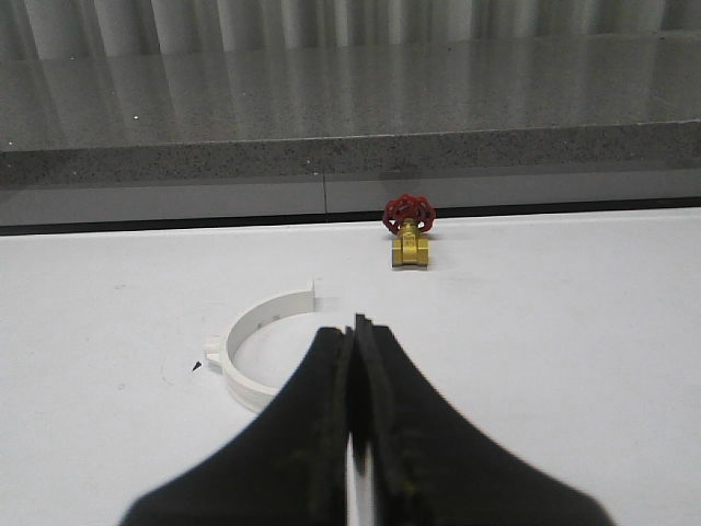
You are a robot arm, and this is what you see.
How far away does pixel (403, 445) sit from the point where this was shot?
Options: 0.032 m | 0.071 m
0.071 m
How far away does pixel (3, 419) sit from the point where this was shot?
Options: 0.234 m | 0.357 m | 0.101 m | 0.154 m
0.357 m
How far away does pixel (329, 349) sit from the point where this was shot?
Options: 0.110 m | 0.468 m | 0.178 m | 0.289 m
0.110 m
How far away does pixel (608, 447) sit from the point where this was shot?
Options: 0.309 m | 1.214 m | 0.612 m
0.309 m
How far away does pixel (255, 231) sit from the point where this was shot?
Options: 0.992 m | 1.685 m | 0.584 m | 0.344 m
0.584 m
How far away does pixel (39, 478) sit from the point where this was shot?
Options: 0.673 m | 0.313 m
0.313 m
